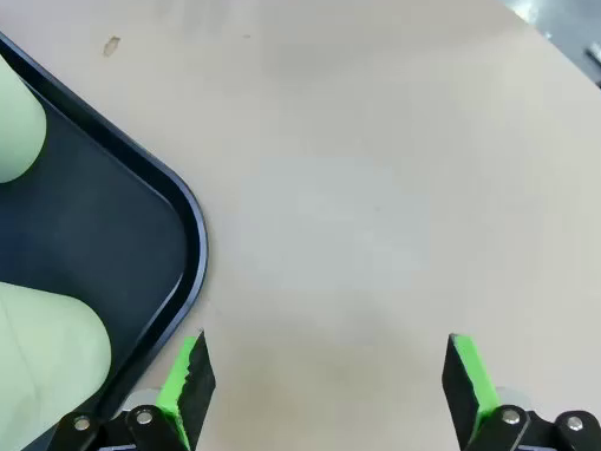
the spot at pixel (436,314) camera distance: 254 millimeters
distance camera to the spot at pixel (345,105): 270 millimeters
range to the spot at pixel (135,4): 271 millimeters
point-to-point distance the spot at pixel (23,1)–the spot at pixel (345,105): 280 millimeters
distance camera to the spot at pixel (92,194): 243 millimeters
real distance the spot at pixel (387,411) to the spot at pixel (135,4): 329 millimeters
